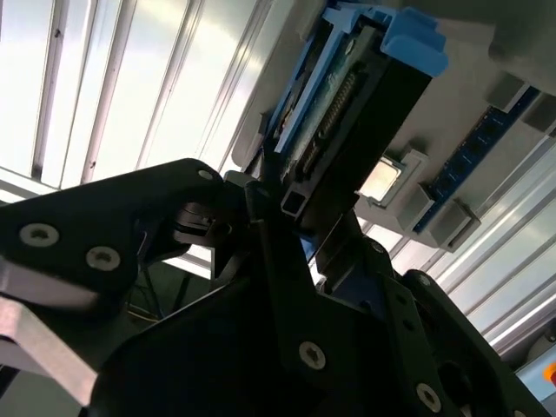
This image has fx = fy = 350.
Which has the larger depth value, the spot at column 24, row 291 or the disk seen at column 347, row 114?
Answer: disk seen at column 347, row 114
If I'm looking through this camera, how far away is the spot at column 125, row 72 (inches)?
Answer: 9.8
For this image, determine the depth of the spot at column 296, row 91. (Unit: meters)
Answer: 0.186
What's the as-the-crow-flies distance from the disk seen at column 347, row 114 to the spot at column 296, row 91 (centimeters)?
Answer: 9.4
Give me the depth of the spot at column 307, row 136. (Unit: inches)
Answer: 4.6
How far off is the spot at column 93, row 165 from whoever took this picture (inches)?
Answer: 11.5
